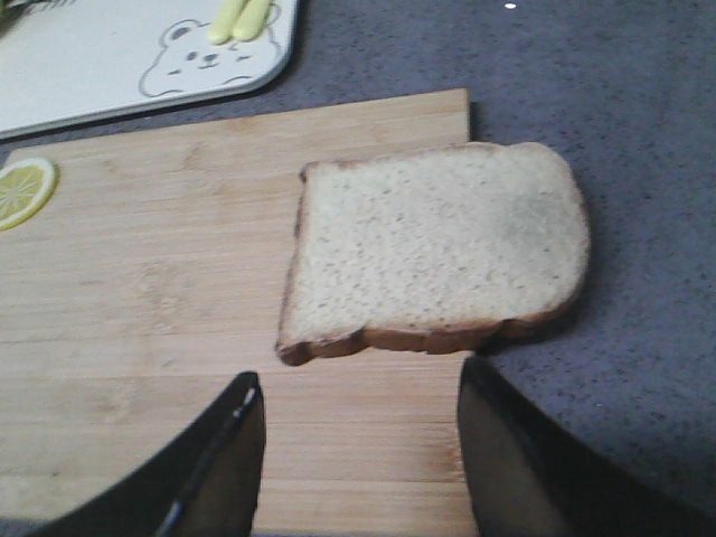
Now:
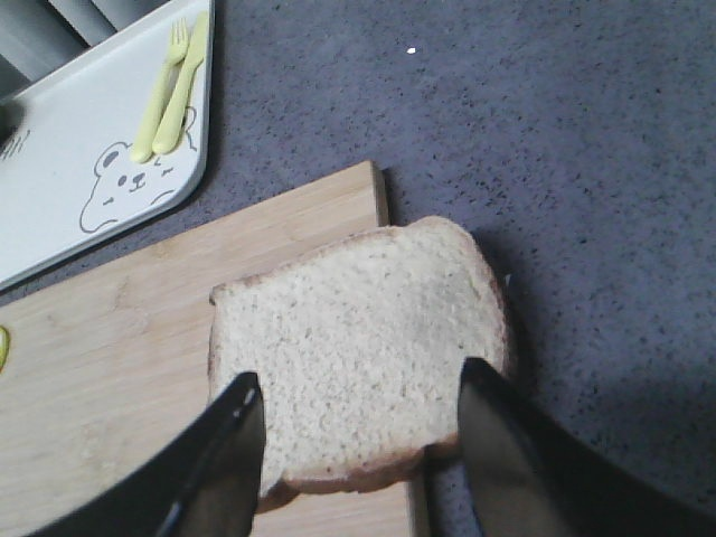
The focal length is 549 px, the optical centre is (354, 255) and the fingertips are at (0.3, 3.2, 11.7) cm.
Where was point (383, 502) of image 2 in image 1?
[448, 364]
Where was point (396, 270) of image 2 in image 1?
[492, 180]
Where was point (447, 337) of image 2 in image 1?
[535, 241]
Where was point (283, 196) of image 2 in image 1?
[374, 102]
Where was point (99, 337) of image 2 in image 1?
[164, 190]
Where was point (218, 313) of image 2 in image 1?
[309, 187]
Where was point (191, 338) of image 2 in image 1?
[267, 207]
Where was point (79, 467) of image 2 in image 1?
[136, 298]
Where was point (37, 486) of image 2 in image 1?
[85, 308]
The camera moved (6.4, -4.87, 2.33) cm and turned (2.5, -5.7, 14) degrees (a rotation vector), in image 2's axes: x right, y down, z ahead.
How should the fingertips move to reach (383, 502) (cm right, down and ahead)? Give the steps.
In image 1: (448, 364)
Lens distortion: small
Without the rotation = (448, 364) rotated by (-2.5, 5.7, -14) degrees = (534, 358)
Shift in x = 534 - 383 = 151 px
Pixels from centre = 534 - 354 = 180 px
Depth = (focal length · move right - pixels from centre · move ahead) / shift = (549 · 6.4 - 180 · 2.33) / 151 = (3513.6 - 419.4) / 151 = 3094.2 / 151 = 20.5 cm
Right of the camera = (x - centre x) · depth / focal length = (383 - 354) · 20.5 / 549 = 1.1 cm
Down from the camera = (y - centre y) · depth / focal length = (502 - 255) · 20.5 / 549 = 9.2 cm
From the fingertips = (right, down, depth) - fingertips = (1.1, 9.2, 20.5) - (0.3, 3.2, 11.7) = (0.8, 6.0, 8.8) cm
Between the fingers? no
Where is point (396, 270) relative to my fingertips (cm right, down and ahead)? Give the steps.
In image 1: (492, 180)
Lens distortion: small
Without the rotation = (492, 180) rotated by (-2.5, 5.7, -14) degrees = (530, 164)
Shift in x = 530 - 396 = 134 px
Pixels from centre = 530 - 354 = 176 px
Depth = (focal length · move right - pixels from centre · move ahead) / shift = (549 · 6.4 - 176 · 2.33) / 134 = (3513.6 - 410.08) / 134 = 3103.52 / 134 = 23.2 cm
Right of the camera = (x - centre x) · depth / focal length = (396 - 354) · 23.2 / 549 = 1.8 cm
Down from the camera = (y - centre y) · depth / focal length = (270 - 255) · 23.2 / 549 = 0.6 cm
From the fingertips = (right, down, depth) - fingertips = (1.8, 0.6, 23.2) - (0.3, 3.2, 11.7) = (1.5, -2.6, 11.5) cm
Between the fingers? no
